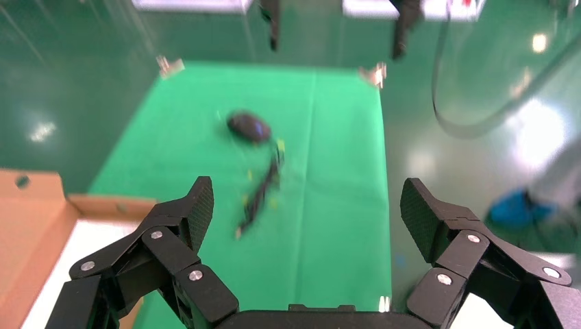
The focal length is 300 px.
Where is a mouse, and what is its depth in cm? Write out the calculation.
Pixel: (249, 127)
Opposite edges: (228, 116), (270, 137)
Apparent size = sqrt((270 - 228)**2 + (137 - 116)**2) = 47 px
True size ~ 10.1 cm
Depth = focal length * true size / apparent size = 300 * 10.1 / 47 = 64.5 cm
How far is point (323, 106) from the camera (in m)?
0.697
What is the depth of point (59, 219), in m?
0.504
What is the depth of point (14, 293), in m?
0.434
